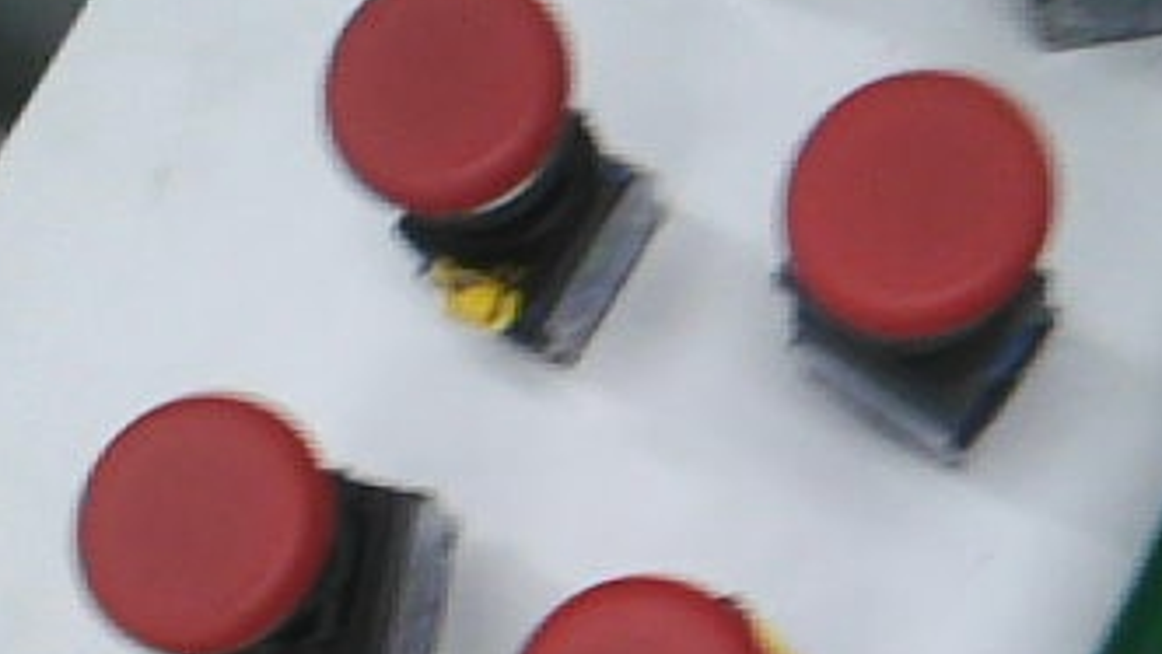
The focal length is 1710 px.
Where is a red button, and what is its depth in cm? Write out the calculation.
Position in the image: (208, 508)
Opposite edges: (111, 618), (299, 430)
Apparent size = √((299 - 111)² + (618 - 430)²) = 266 px
Actual size ≈ 3.8 cm
Distance = focal length × actual size / apparent size = 1710 × 3.8 / 266 = 24.4 cm
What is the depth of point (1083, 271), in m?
0.308
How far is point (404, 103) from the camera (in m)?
0.253
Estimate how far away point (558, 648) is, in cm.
23.5
